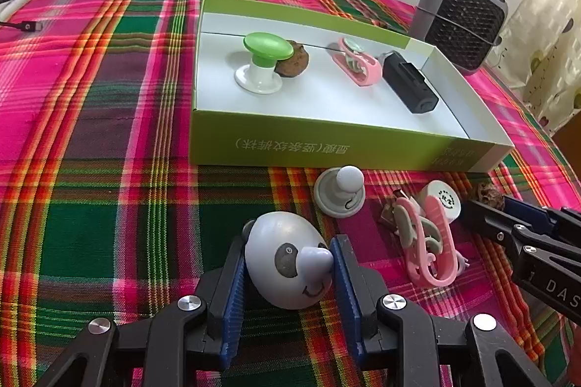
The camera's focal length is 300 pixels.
Zoomed in at the top of this image and scrolling down, which of the green lid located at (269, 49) or the grey panda-faced ball toy comes into view first?
Options: the grey panda-faced ball toy | the green lid

the green lid

Would shoving the green box located at (444, 137) leftward bring it closer to the middle of the picture?
Options: yes | no

yes

If an ultrasonic sensor beside the lens pinged both, which echo would return last: the green lid or the grey panda-faced ball toy?
Options: the green lid | the grey panda-faced ball toy

the green lid

